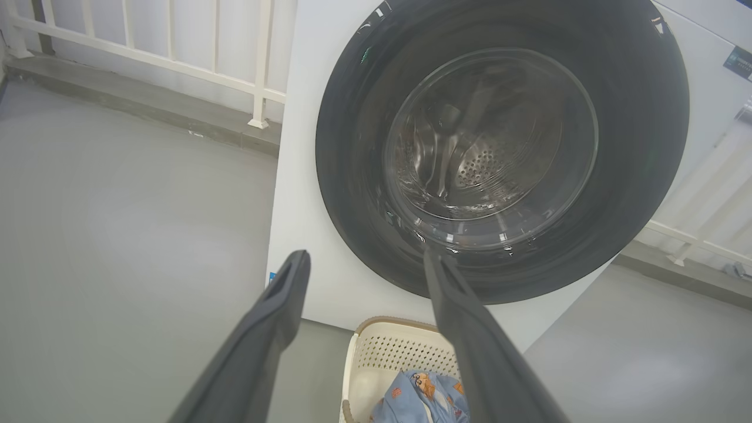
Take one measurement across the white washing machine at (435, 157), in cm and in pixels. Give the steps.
Real size: about 52.5 cm
Edges: (281, 139), (669, 185)
Size in the image = sqrt((669 - 281)^2 + (185 - 139)^2) = 391 px
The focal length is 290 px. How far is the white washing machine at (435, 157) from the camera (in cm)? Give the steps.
Depth = focal length * real size / size in the image = 290 * 52.5 / 391 = 38.9 cm
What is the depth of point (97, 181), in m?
0.804
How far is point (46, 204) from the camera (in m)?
0.688
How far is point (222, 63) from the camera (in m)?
1.081
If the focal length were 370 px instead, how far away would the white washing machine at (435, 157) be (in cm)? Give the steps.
Depth = focal length * real size / size in the image = 370 * 52.5 / 391 = 49.7 cm
